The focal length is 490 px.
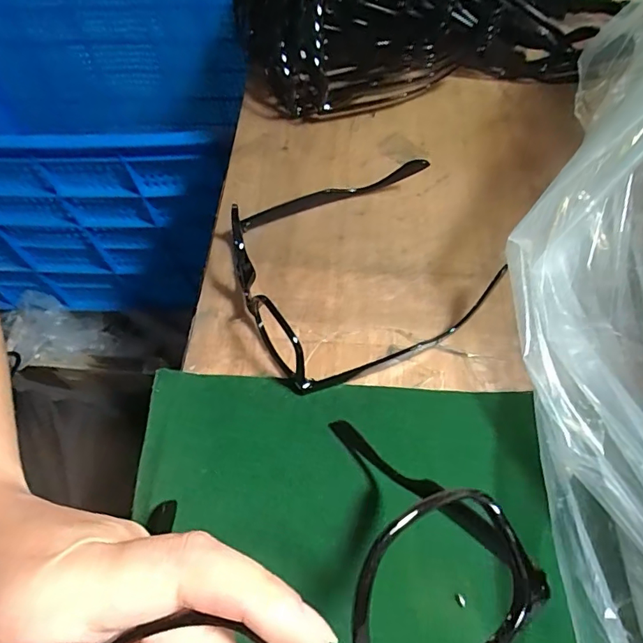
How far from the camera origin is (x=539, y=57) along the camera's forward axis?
458 millimetres

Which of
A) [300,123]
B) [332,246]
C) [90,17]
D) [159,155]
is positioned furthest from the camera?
[90,17]

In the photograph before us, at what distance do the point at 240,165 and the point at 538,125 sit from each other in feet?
0.869

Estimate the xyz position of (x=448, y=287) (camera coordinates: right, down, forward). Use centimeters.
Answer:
(9.0, -2.4, 34.8)

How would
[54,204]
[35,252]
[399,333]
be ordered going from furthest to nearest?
[35,252], [54,204], [399,333]

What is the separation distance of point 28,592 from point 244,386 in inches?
7.44

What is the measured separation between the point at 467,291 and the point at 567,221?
76 mm

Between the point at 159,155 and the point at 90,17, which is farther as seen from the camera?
the point at 90,17

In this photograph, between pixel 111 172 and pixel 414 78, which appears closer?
pixel 414 78

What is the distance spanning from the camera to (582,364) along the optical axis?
0.279 m

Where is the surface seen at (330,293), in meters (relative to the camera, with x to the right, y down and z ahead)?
(0.006, -0.019, 0.343)

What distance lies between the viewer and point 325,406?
301 mm

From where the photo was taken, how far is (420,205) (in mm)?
385

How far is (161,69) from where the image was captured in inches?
34.43

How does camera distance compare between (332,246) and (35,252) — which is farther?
(35,252)

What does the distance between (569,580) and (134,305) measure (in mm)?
770

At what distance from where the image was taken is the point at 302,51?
389 mm

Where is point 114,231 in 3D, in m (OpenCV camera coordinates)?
(-0.286, -0.125, 0.675)

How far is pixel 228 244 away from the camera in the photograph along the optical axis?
36.4 cm

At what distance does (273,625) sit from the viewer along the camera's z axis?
0.120 m

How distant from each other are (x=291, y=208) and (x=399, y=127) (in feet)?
0.422

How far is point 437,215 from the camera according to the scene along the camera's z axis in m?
0.380

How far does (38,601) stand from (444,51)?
0.465 m
